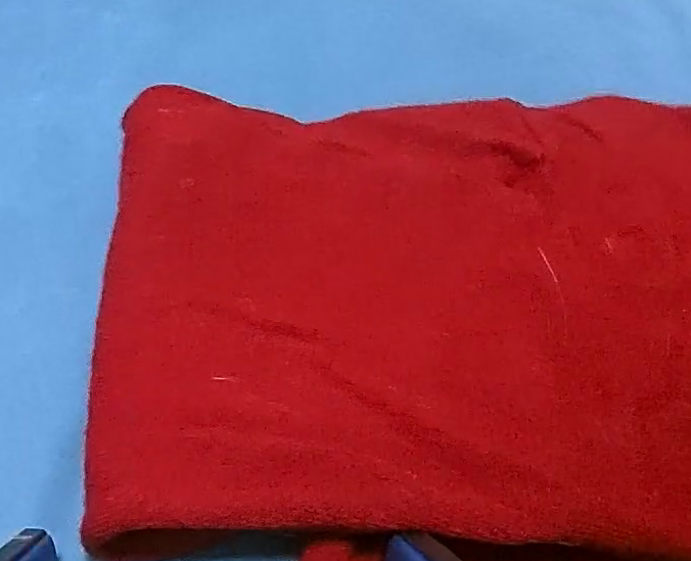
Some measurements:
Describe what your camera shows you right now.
A piece of red fabric, apparently folded, lies across a plain light blue surface and runs out of view on the right. It has some soft wrinkles and a few pale threads or hairs on it. The tips of the gripper show at the bottom edge, with one of them by the lower edge of the cloth.
In this picture, how far from the camera is pixel (607, 443)? Answer in cm. Digits only.
17.7
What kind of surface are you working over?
It's a plain, light blue surface.
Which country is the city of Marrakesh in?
Morocco
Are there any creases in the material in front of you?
Yes, several soft ones.
For pixel (307, 255) and pixel (585, 446), which is farther from the camera?
pixel (307, 255)
How much distance separates the camera from pixel (404, 469)? Answer in cm. Digits only.
16.3
What's farther from the viewpoint: pixel (271, 544) or the red sweater seen at (484, 328)?
red sweater seen at (484, 328)
